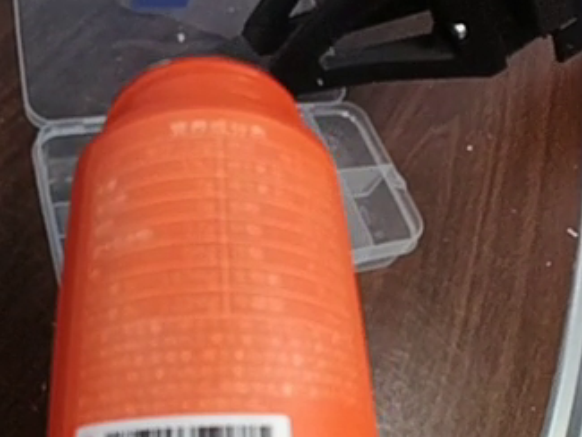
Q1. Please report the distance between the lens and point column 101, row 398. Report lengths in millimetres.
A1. Roughly 72mm.

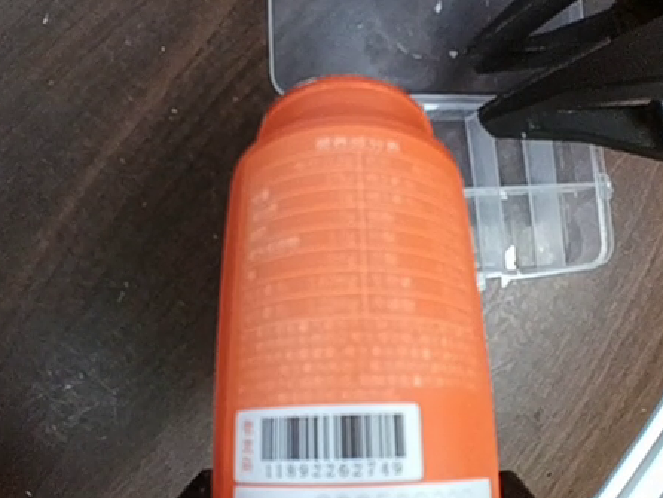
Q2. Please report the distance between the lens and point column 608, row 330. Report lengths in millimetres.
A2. Roughly 196mm.

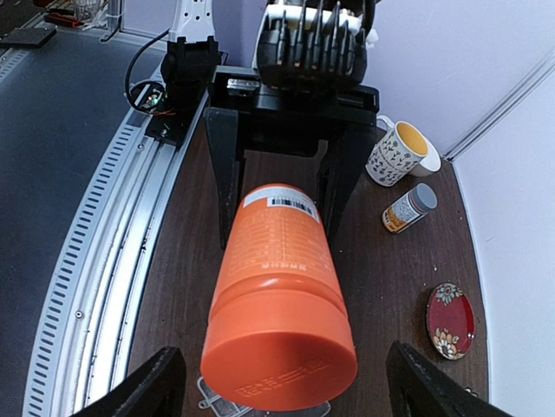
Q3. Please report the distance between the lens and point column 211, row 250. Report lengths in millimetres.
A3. Roughly 407mm.

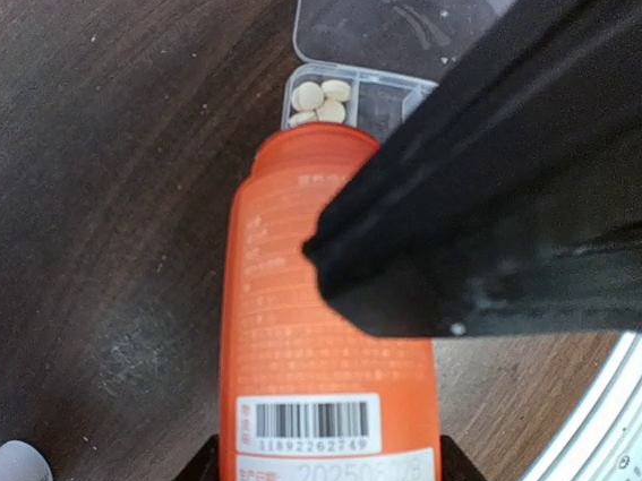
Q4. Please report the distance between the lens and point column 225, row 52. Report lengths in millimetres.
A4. Roughly 150mm.

